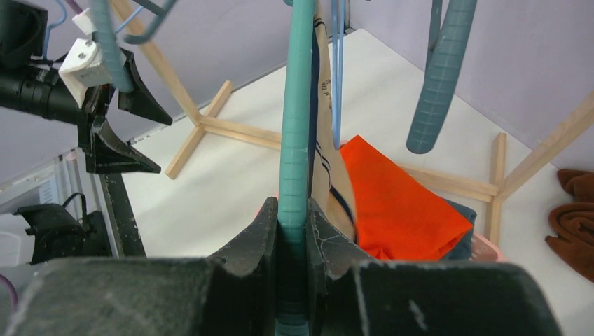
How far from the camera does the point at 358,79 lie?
0.707 meters

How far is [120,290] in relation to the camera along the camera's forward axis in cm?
3.2

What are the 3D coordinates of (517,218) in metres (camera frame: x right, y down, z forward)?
(0.364, 0.082, 0.491)

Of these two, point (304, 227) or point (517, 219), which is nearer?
point (304, 227)

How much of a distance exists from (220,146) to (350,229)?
49.0 cm

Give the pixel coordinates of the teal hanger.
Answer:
(294, 105)

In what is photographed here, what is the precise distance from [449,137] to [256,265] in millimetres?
614

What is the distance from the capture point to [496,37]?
50.8 centimetres

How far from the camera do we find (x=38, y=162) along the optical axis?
69.4cm

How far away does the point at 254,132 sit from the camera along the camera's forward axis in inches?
25.08

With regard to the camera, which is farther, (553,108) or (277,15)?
(277,15)

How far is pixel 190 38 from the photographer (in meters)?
0.674

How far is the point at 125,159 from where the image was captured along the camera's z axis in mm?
385

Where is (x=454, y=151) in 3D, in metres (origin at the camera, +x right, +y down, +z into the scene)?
(0.302, -0.033, 0.573)

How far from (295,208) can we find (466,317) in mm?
82

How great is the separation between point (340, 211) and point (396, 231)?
0.229 m

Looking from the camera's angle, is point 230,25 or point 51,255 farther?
point 230,25

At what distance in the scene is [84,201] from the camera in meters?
0.622
